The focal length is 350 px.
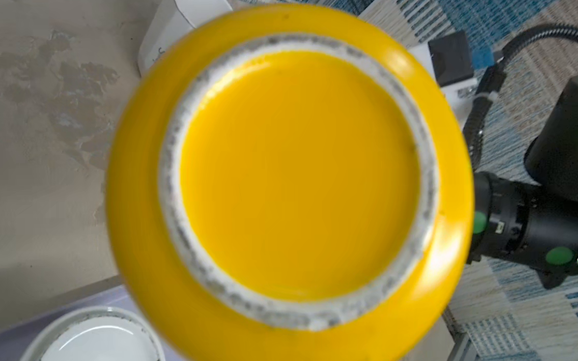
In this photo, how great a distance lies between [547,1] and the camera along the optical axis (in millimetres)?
574

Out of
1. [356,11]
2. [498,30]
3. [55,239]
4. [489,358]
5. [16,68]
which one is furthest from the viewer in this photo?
[356,11]

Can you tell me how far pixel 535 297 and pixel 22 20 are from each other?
82.6 cm

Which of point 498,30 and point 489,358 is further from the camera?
point 489,358

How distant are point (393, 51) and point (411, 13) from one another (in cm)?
73.8

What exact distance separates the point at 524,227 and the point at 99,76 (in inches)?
16.22

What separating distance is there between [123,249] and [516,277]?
0.74m

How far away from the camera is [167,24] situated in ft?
1.13

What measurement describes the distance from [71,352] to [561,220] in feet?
1.03

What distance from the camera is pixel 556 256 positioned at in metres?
0.24

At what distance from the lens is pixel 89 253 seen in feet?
0.95

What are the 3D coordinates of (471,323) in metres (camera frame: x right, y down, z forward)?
(0.361, 0.266, 0.700)

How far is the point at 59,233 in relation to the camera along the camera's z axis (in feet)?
0.92

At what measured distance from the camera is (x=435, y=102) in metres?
0.06

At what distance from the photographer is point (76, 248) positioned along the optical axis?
11.21 inches

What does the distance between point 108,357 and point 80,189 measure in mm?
165

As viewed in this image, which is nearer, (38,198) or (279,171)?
(279,171)

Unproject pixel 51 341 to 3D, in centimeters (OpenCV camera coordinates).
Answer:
(-12.8, 8.1, 18.1)

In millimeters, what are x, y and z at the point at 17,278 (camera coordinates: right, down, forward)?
(-201, 68, 250)

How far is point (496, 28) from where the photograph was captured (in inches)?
24.50

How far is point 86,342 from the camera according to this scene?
0.629 feet

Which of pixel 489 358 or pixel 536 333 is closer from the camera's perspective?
pixel 536 333

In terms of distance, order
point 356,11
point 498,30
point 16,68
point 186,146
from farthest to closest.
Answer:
point 356,11, point 498,30, point 16,68, point 186,146
